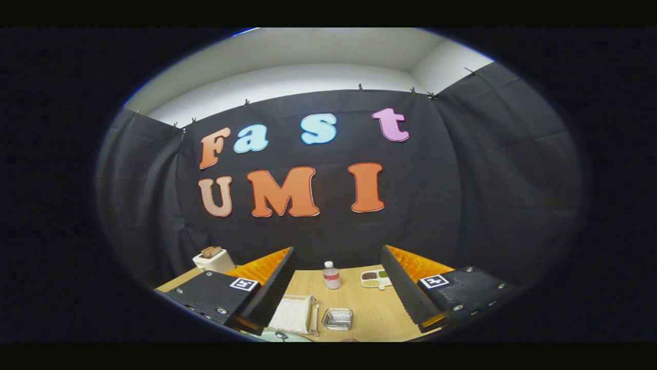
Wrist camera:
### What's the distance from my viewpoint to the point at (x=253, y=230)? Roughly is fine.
79 cm

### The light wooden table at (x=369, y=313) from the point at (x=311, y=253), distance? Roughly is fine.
45 cm

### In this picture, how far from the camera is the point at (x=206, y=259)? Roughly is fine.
59 cm

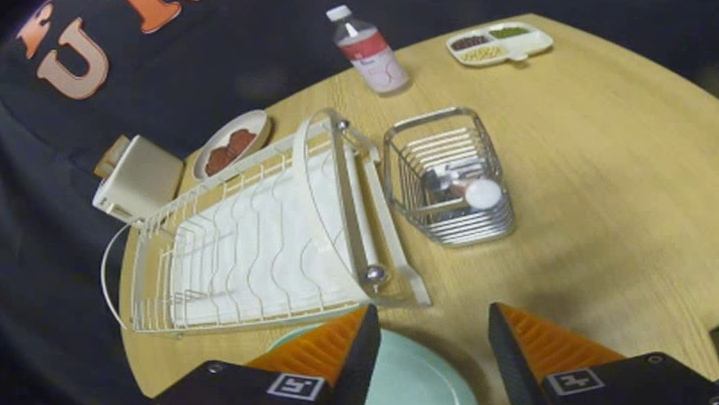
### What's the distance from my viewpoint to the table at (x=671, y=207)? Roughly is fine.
19 cm

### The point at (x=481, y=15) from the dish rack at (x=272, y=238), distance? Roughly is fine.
61 cm

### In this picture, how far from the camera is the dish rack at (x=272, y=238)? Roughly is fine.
41 cm

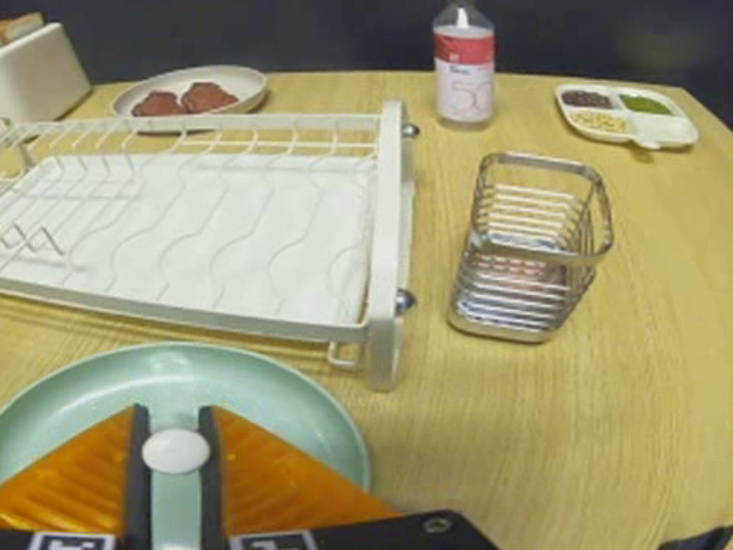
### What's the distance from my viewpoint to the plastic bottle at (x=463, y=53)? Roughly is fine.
47 cm

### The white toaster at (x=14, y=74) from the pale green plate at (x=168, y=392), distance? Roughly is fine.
54 cm

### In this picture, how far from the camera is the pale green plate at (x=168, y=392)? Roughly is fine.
28 cm

